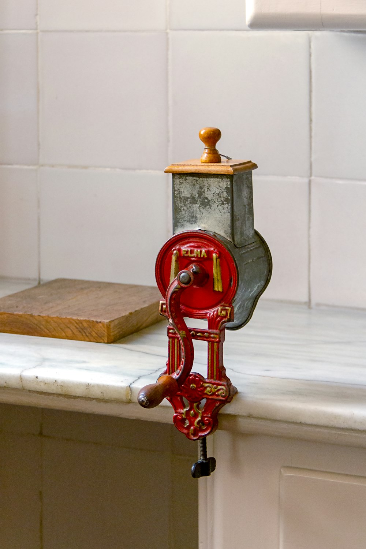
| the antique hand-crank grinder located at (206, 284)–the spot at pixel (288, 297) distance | 46.9 cm |
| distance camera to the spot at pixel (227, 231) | 107.9 cm |
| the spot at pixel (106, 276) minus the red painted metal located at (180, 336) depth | 53.6 cm |
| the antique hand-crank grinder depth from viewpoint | 108.2 cm |
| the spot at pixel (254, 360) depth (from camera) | 124.9 cm |
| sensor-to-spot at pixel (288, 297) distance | 153.2 cm |
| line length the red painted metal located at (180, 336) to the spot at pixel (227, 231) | 12.1 cm |
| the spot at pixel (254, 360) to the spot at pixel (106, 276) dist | 43.9 cm |
